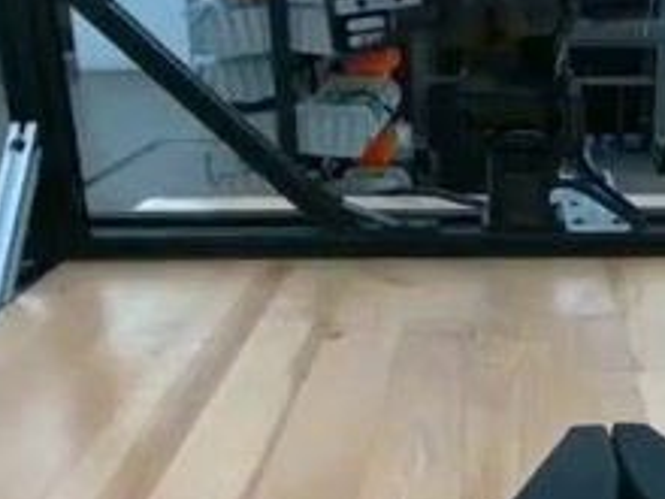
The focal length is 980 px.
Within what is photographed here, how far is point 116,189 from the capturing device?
426.1 centimetres

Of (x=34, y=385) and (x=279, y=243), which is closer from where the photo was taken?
(x=34, y=385)

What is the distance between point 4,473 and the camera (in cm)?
48.7

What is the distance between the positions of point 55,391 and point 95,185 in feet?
12.766

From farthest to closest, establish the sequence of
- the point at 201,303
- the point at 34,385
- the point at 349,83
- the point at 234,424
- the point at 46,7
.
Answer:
the point at 349,83 → the point at 46,7 → the point at 201,303 → the point at 34,385 → the point at 234,424

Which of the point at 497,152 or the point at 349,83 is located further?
the point at 349,83

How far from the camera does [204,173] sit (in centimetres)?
438.3

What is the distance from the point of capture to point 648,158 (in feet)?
14.107

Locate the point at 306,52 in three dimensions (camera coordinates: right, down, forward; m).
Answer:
(-0.056, -0.527, 2.718)

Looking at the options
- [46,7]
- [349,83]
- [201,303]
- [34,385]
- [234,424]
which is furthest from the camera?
[349,83]

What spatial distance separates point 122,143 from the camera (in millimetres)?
5041

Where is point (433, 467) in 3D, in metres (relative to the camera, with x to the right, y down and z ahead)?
(0.048, 0.102, 0.454)

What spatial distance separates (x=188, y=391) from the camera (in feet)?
1.831

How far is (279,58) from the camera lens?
271.2 centimetres

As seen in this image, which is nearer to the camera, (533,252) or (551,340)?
(551,340)

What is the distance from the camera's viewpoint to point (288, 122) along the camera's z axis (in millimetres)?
2780

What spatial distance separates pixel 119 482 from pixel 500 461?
17.6 centimetres

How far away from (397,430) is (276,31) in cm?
230.1

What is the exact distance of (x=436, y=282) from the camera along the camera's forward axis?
69.8cm

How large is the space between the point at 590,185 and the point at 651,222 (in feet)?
0.186

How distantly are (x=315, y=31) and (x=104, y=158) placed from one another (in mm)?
2311

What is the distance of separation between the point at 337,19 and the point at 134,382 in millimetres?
234

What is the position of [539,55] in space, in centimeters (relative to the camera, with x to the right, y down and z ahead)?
(14.8, -13.7, 68.6)
